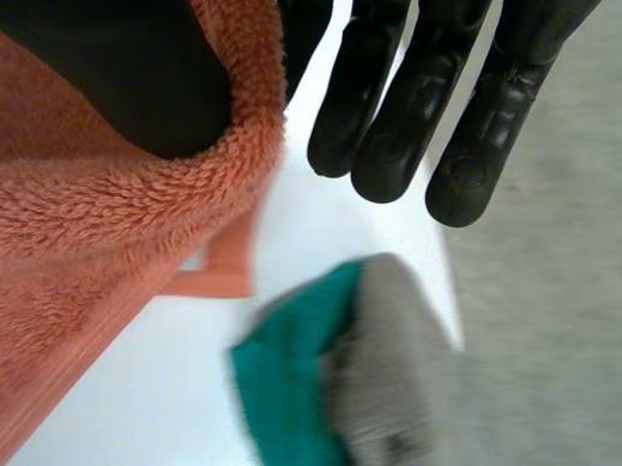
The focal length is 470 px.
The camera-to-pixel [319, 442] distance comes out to thirty-one centimetres.
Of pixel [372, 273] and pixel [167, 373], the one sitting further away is pixel [372, 273].
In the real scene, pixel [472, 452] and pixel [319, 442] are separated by fifty-two centimetres, point to point.
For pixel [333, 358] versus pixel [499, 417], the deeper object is pixel [499, 417].
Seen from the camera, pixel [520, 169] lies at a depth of fifty-nine centimetres.
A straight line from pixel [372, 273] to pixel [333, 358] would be eight centimetres long.
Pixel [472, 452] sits seventy-three centimetres from the camera.
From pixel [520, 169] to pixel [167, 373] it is forty-nine centimetres.
